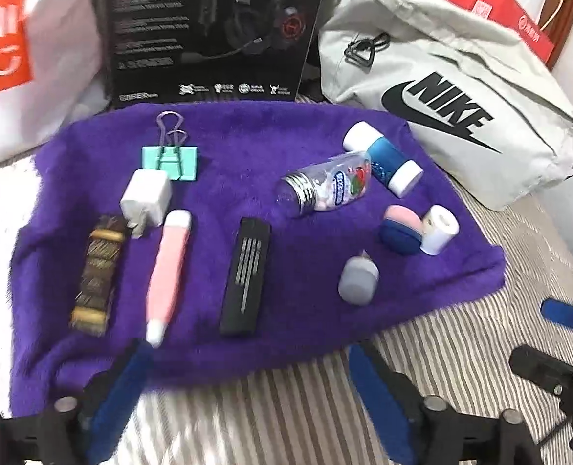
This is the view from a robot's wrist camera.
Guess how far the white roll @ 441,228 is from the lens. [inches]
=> About 8.5 in.
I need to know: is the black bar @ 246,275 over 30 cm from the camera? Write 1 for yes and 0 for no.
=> 0
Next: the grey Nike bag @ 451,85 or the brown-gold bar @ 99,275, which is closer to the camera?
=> The brown-gold bar.
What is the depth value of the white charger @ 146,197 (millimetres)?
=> About 172 mm.
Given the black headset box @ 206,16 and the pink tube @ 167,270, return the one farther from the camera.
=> The black headset box.
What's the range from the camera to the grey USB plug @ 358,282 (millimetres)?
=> About 180 mm.
